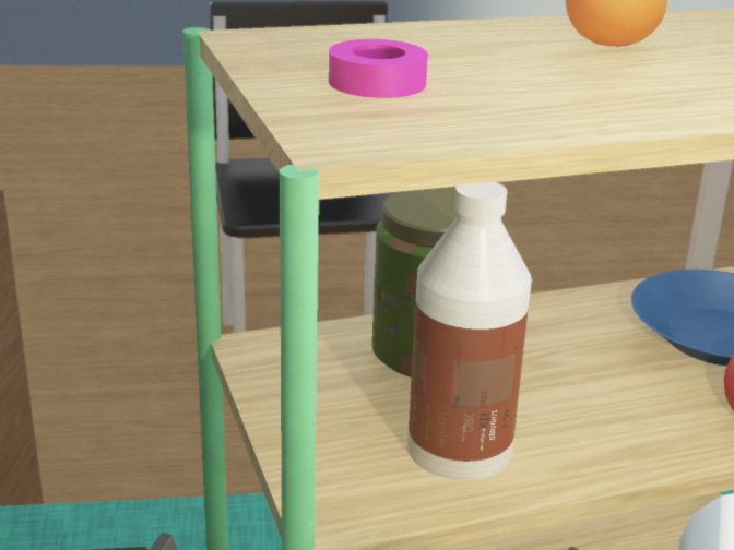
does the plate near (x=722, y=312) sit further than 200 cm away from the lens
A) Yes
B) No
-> B
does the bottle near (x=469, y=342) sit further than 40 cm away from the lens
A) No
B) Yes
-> B
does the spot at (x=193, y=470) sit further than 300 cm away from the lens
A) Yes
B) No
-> B
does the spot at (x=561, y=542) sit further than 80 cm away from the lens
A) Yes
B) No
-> A
